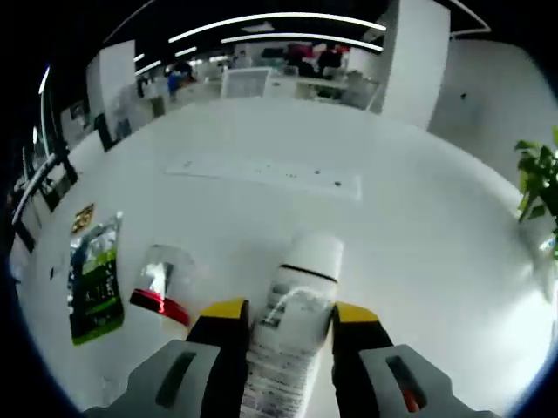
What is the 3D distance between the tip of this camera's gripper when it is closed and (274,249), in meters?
0.048

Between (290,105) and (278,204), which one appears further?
(290,105)

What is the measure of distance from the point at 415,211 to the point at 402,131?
44.6 cm

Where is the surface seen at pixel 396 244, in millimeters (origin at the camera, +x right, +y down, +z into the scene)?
(107, 26, 165)

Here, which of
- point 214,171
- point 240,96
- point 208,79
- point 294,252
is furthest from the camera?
point 208,79

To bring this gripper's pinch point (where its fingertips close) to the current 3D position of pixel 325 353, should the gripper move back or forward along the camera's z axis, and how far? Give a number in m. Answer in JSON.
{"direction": "back", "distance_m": 0.029}

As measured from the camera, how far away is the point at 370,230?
0.176 metres

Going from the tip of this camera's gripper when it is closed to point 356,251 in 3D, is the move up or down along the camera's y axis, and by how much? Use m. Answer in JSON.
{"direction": "up", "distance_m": 0.026}

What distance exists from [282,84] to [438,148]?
179.5cm

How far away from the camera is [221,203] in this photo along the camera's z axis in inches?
7.63

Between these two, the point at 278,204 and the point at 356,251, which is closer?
the point at 356,251

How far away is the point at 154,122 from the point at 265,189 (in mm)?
671

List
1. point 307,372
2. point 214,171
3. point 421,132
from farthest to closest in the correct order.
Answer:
point 421,132, point 214,171, point 307,372

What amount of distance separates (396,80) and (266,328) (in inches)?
102.04

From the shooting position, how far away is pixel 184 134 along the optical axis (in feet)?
1.165

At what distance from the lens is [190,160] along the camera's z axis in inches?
10.30

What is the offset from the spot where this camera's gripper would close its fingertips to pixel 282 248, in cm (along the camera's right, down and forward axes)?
(-1.8, -2.9, 3.0)

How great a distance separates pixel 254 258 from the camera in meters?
0.150

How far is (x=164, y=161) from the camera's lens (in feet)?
0.867

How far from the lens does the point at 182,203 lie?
0.191 meters

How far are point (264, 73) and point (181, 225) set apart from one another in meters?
1.603

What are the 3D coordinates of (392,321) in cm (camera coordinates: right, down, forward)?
(8.0, 8.1, 11.2)

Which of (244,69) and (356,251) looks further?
(244,69)

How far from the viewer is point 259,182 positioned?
221mm

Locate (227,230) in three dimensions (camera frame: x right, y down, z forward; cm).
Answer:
(-6.0, 1.1, 16.8)

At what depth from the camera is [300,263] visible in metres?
0.111

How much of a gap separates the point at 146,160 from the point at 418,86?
2.690 meters
